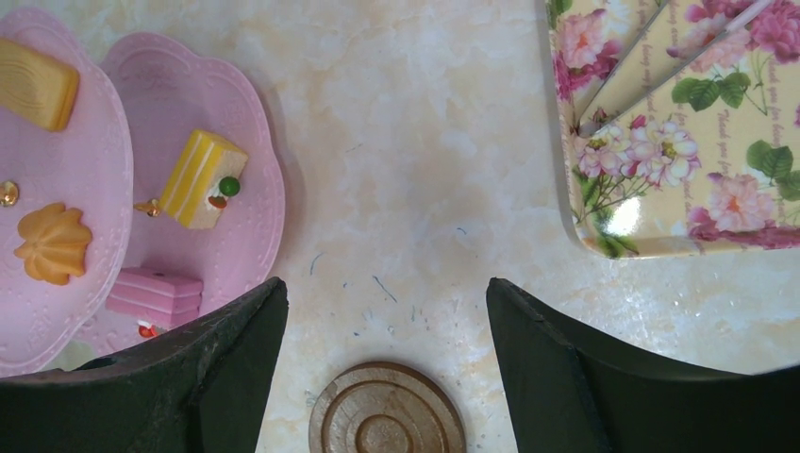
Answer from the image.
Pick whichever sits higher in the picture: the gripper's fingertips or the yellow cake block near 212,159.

In the picture, the yellow cake block near 212,159 appears higher than the gripper's fingertips.

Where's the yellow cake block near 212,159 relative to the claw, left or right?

From what I can see, left.

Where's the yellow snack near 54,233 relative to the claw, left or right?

From what I can see, left.

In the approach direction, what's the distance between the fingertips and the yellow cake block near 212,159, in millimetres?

It's 138 mm.

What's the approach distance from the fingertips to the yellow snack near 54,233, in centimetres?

That'd be 5.4 cm.

